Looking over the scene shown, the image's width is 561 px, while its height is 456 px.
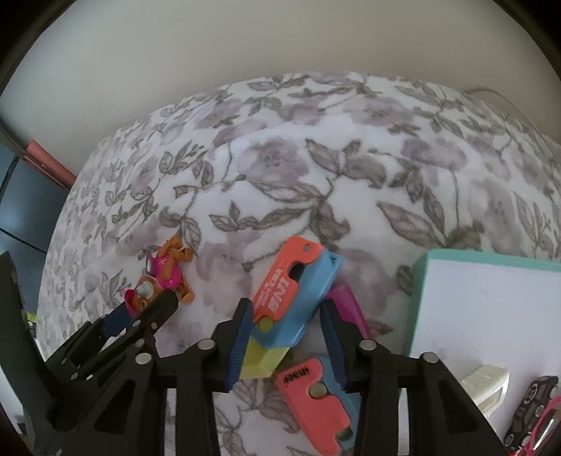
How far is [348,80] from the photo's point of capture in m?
0.21

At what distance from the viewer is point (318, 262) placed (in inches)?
4.83

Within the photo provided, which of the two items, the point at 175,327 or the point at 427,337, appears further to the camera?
the point at 175,327

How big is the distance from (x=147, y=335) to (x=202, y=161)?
0.18 meters

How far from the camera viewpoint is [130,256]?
20.2 centimetres

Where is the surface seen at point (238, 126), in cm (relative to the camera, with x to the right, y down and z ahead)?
(-5.5, -14.6, 22.7)

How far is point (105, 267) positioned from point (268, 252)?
0.23m

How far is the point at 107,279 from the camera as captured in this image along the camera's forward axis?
0.20 metres

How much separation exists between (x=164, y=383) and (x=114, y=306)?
0.21 meters

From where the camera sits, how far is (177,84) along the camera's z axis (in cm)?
30.4

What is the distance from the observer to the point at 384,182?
0.504 ft

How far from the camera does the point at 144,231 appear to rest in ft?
0.63

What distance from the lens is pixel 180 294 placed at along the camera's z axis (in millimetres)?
166

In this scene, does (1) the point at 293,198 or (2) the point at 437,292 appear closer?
(2) the point at 437,292

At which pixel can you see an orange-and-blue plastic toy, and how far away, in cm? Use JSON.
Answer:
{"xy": [297, 291], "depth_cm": 11.9}

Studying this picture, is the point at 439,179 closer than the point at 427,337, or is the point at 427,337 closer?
the point at 427,337

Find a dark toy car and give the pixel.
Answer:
(532, 410)

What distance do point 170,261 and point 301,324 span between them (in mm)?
115

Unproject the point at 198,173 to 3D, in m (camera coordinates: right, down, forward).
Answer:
(-0.093, -0.081, 0.213)
